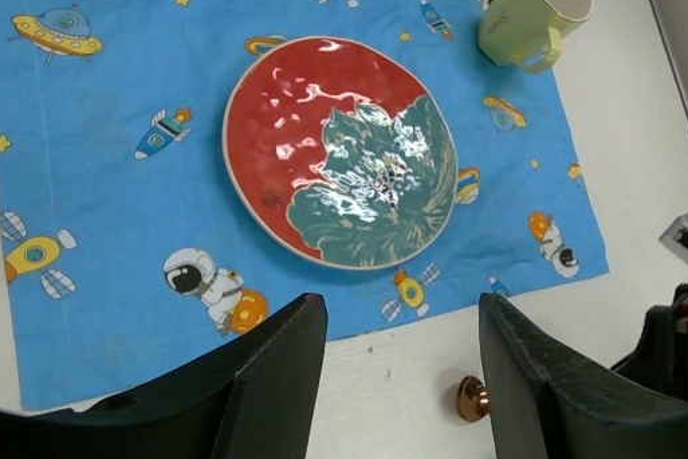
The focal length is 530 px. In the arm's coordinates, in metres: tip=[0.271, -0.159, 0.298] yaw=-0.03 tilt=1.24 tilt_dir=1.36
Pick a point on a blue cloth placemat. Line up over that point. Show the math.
Blue cloth placemat: pixel (122, 36)
Going straight down, the gripper lands at: (234, 369)
Gap right in the picture ≈ -0.111 m
Gap up in the picture ≈ 0.250 m
Picture right, in the arm's axes = (cos(yaw), sin(yaw)) = (cos(-0.03), sin(-0.03)) = (1.000, -0.030)
Picture up, in the arm's axes = (-sin(yaw), cos(yaw)) = (0.030, 1.000)
Move = gap right × picture right + gap up × picture up = -0.111 × (1.000, -0.030) + 0.250 × (0.030, 1.000) = (-0.104, 0.253) m
Target = tip + move = (0.271, -0.159) + (-0.104, 0.253) = (0.167, 0.094) m
Distance to move = √((-0.104)² + 0.253²) = 0.274 m
Lined up to begin with (within 0.02 m)? 0.274 ≥ 0.02, so no
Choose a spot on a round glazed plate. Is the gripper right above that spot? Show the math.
Round glazed plate: pixel (339, 146)
Going straight down, the gripper lands at: (234, 369)
Gap right in the picture ≈ 0.070 m
Gap up in the picture ≈ 0.194 m
Picture right, in the arm's axes = (cos(yaw), sin(yaw)) = (cos(-0.03), sin(-0.03)) = (1.000, -0.030)
Picture up, in the arm's axes = (-sin(yaw), cos(yaw)) = (0.030, 1.000)
Move = gap right × picture right + gap up × picture up = 0.070 × (1.000, -0.030) + 0.194 × (0.030, 1.000) = (0.076, 0.192) m
Target = tip + move = (0.271, -0.159) + (0.076, 0.192) = (0.347, 0.033) m
Distance to move = √(0.076² + 0.192²) = 0.206 m
Lined up (within 0.02 m)? 0.206 ≥ 0.02, so no
